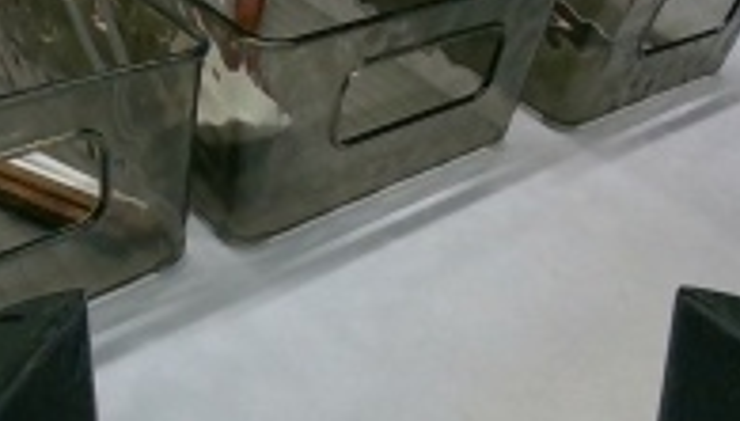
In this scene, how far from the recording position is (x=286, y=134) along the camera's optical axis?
25.4 centimetres

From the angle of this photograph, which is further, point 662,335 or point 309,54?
point 662,335

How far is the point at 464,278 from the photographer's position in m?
0.288

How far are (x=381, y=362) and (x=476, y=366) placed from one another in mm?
30

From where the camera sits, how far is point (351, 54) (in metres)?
0.254

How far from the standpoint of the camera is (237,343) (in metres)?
0.241

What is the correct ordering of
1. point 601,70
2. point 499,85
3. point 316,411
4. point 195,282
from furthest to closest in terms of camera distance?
1. point 601,70
2. point 499,85
3. point 195,282
4. point 316,411

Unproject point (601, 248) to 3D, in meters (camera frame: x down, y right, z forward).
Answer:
(0.015, 0.087, 0.319)

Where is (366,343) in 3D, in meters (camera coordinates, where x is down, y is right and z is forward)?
(0.041, -0.001, 0.252)

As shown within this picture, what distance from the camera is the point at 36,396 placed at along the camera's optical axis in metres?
0.075

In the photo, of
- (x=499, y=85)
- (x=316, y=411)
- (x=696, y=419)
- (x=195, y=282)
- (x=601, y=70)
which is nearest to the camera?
(x=696, y=419)

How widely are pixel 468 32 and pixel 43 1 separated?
14.7cm

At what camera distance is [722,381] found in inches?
3.46

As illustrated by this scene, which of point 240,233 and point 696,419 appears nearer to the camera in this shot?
point 696,419

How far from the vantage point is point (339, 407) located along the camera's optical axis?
230 mm

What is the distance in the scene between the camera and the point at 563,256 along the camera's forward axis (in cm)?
31.1

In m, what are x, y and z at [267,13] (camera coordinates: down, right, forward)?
(-0.098, -0.052, 0.420)

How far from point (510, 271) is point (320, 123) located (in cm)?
8.8

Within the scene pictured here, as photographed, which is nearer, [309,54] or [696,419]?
[696,419]

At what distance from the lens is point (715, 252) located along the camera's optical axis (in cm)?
33.3

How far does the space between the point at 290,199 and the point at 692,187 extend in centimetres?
19.0

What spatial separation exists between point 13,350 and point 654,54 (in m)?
0.369

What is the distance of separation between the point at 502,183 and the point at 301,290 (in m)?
0.113
